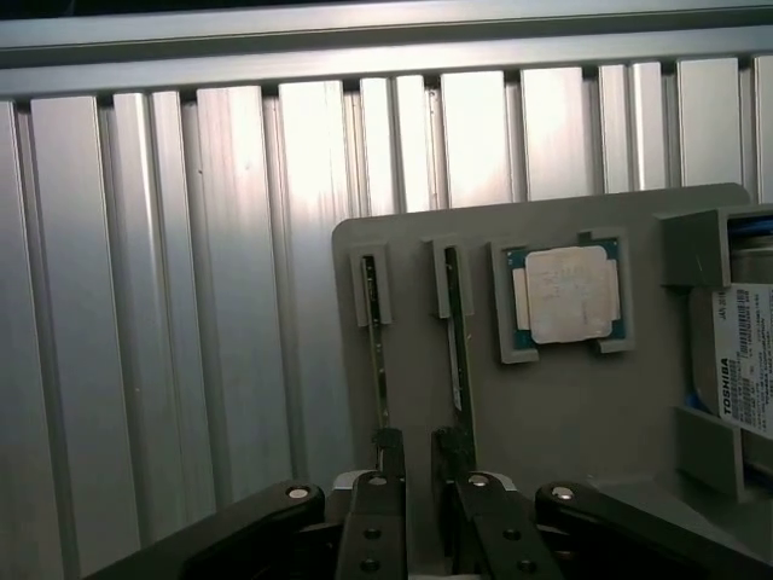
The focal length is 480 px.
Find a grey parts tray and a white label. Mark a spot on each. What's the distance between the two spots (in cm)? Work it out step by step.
Grey parts tray: pixel (581, 413), depth: about 23.4 cm
White label: pixel (742, 307), depth: about 19.3 cm
Offset across the image: about 7.3 cm
Depth offset = 23.4 - 19.3 = 4.1 cm
Total distance = sqrt(offset across the image^2 + depth offset^2) = sqrt(7.3^2 + 4.1^2) = 8.4 cm
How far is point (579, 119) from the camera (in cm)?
23.8
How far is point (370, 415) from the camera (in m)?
0.234
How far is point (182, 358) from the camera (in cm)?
23.6
